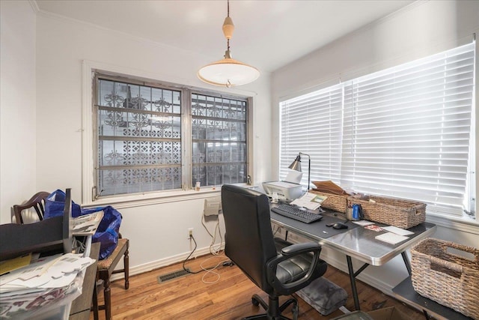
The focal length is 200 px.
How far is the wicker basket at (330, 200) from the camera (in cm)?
198.1
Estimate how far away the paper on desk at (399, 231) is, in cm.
148.9
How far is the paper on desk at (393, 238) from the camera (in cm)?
137.4
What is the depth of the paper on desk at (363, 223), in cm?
167.9
